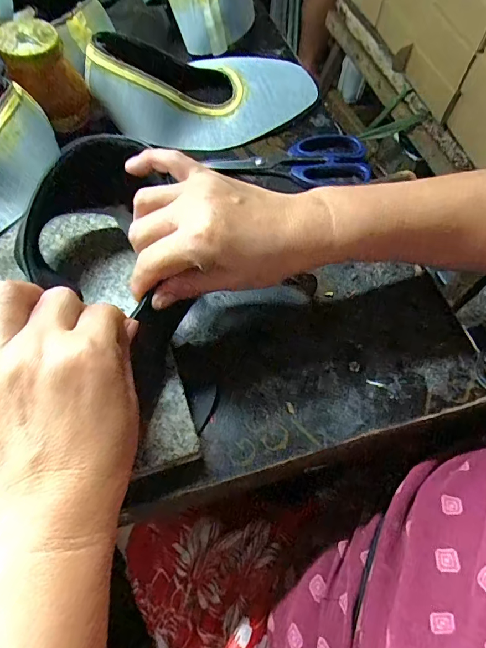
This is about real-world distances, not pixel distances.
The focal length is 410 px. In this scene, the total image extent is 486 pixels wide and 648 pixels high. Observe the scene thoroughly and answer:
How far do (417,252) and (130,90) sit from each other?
318 millimetres

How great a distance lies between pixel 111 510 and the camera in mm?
179

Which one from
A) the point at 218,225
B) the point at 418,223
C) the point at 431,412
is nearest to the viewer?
the point at 218,225

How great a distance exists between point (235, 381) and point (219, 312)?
2.40 inches

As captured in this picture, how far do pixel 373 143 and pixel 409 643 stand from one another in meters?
1.119

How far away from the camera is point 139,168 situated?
27.7 cm

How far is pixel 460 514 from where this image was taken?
0.261m

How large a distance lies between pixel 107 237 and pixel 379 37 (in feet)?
3.926

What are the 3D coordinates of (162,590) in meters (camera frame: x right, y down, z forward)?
(-0.080, 0.264, 0.403)

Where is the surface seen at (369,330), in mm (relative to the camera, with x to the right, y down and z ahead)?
(102, 6, 328)

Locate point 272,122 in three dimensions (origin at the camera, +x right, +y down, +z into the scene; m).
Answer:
(0.032, -0.223, 0.451)

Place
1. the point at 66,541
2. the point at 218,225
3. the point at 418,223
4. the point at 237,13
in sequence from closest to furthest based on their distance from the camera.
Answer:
the point at 66,541
the point at 218,225
the point at 418,223
the point at 237,13

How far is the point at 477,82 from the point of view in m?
0.812

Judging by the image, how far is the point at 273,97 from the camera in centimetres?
46.2

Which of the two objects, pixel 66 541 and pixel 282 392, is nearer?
pixel 66 541

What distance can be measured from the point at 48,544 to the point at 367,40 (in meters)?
1.461

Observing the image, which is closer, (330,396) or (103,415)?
(103,415)

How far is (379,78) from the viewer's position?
1092 millimetres

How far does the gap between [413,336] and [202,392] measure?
0.174 m

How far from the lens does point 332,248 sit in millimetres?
260

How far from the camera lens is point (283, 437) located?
0.934ft

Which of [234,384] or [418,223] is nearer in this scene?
[418,223]

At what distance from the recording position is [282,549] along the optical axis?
0.377 metres
